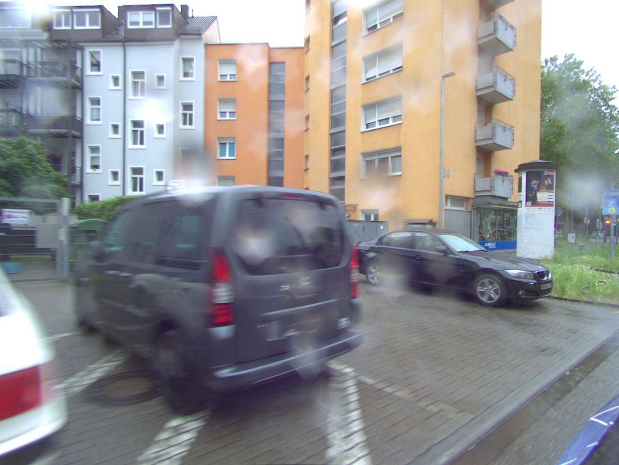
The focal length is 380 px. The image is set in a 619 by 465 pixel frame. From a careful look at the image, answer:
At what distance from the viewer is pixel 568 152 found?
36.8 m

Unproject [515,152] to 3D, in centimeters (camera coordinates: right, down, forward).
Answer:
(1343, -499, 2552)

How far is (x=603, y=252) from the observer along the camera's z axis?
17.1 metres

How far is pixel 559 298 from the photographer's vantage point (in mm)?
8467

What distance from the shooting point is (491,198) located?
21.4 meters

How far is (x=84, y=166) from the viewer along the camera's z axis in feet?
86.4

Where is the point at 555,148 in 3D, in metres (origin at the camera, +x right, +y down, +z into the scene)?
(20.82, -6.84, 33.35)

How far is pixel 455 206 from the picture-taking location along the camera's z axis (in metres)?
21.1

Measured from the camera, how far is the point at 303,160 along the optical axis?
2836cm

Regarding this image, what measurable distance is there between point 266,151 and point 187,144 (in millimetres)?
5788

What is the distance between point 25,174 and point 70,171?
1655 centimetres

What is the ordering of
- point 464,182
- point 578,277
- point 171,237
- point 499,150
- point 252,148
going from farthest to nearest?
point 252,148
point 499,150
point 464,182
point 578,277
point 171,237

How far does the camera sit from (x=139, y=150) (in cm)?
2626

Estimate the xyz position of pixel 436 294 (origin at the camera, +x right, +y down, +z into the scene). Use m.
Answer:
(2.72, 1.28, 8.40)

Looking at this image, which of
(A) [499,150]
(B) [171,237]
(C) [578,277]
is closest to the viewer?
(B) [171,237]

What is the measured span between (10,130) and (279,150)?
18366 mm

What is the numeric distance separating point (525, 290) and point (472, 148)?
52.6 feet

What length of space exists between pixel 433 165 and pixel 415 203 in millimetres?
2075

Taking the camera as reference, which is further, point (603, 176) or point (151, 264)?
point (603, 176)

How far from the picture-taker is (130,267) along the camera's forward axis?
375 cm

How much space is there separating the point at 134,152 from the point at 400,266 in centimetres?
2325

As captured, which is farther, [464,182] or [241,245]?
[464,182]

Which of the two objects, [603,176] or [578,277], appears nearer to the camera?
[578,277]
